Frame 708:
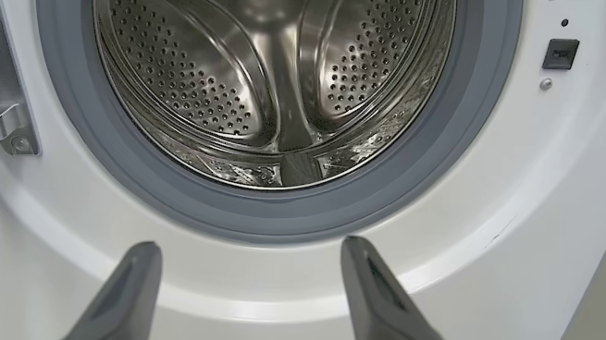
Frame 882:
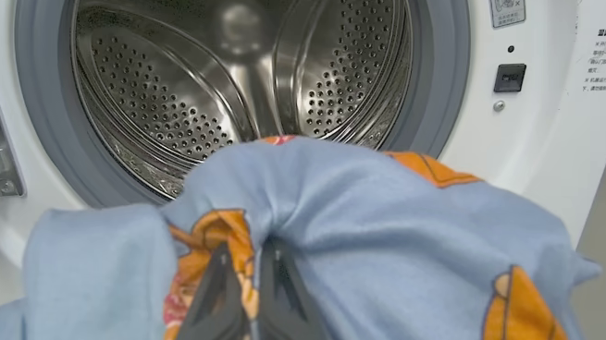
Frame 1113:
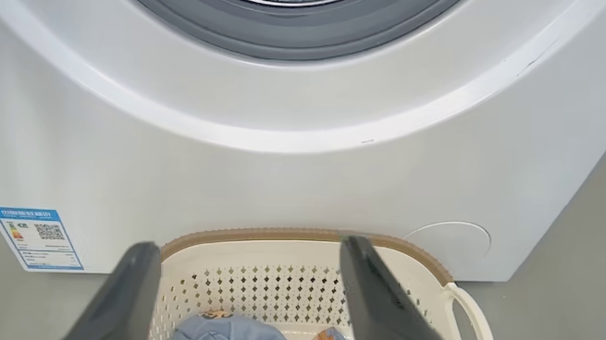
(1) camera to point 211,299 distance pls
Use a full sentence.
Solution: Relative to the camera, point 211,299 sits at a depth of 458mm.
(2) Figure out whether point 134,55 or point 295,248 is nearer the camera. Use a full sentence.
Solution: Depth-wise, of point 295,248 and point 134,55, the nearer is point 134,55.
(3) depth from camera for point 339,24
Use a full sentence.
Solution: The depth of point 339,24 is 332mm.
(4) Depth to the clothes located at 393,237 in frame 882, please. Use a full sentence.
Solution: The estimated depth of the clothes located at 393,237 in frame 882 from the camera is 93mm.
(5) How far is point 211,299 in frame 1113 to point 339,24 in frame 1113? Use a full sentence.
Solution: A string stretched from point 211,299 in frame 1113 to point 339,24 in frame 1113 would measure 295mm.
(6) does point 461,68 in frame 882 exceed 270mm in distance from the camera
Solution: yes
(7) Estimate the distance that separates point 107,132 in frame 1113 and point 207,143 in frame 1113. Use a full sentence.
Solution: Point 107,132 in frame 1113 and point 207,143 in frame 1113 sit about 81mm from each other.
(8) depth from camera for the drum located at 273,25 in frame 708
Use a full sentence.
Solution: Seen from the camera, the drum located at 273,25 in frame 708 lies at a depth of 610mm.
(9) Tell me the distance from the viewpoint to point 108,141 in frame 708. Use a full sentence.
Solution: Point 108,141 in frame 708 appears at a camera distance of 322mm.
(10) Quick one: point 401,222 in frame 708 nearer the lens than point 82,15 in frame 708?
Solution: no
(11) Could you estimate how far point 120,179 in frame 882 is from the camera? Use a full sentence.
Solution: Seen from the camera, point 120,179 in frame 882 lies at a depth of 360mm.
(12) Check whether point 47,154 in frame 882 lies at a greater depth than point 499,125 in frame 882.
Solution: no
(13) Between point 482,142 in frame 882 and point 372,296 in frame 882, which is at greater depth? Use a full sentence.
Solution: Of point 482,142 in frame 882 and point 372,296 in frame 882, the one with the larger depth is point 482,142 in frame 882.
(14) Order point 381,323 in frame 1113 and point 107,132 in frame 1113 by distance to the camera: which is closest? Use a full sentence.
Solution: Of point 381,323 in frame 1113 and point 107,132 in frame 1113, the one in front from the camera's view is point 381,323 in frame 1113.
